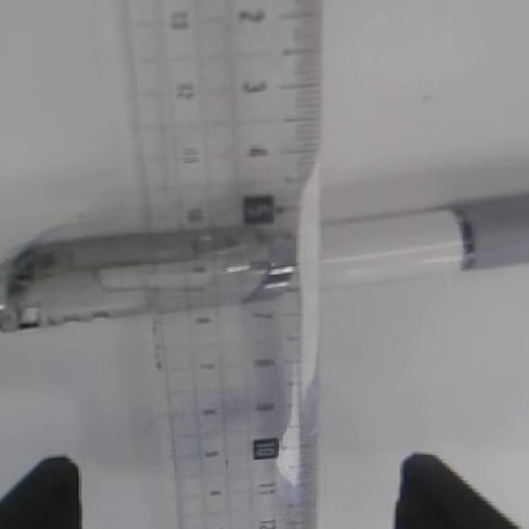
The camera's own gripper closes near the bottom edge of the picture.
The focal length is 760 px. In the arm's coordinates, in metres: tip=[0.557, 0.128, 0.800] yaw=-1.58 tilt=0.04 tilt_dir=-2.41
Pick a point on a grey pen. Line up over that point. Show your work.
Grey pen: at (62, 281)
Where the gripper would land: (235, 421)
Gap right in the picture ~ -0.030 m
Gap up in the picture ~ 0.031 m
Picture right, in the arm's axes = (cos(yaw), sin(yaw)) = (cos(-1.58), sin(-1.58)) = (-0.009, -1.000)
Picture up, in the arm's axes = (-sin(yaw), cos(yaw)) = (1.000, -0.009)
Move = gap right * picture right + gap up * picture up = -0.030 * (-0.009, -1.000) + 0.031 * (1.000, -0.009) = (0.031, 0.030) m
Target = tip + move = (0.557, 0.128) + (0.031, 0.030) = (0.588, 0.158) m
Length of the move = sqrt(0.031**2 + 0.030**2) = 0.043 m
Lined up already (within 0.02 m)? 0.043 >= 0.02, so no
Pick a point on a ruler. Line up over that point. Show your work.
Ruler: at (222, 39)
Where the gripper would land: (235, 421)
Gap right in the picture ~ -0.003 m
Gap up in the picture ~ 0.069 m
Picture right, in the arm's axes = (cos(yaw), sin(yaw)) = (cos(-1.58), sin(-1.58)) = (-0.009, -1.000)
Picture up, in the arm's axes = (-sin(yaw), cos(yaw)) = (1.000, -0.009)
Move = gap right * picture right + gap up * picture up = -0.003 * (-0.009, -1.000) + 0.069 * (1.000, -0.009) = (0.069, 0.002) m
Target = tip + move = (0.557, 0.128) + (0.069, 0.002) = (0.626, 0.130) m
Length of the move = sqrt(0.069**2 + 0.002**2) = 0.069 m
Lined up already (within 0.02 m)? 0.069 >= 0.02, so no
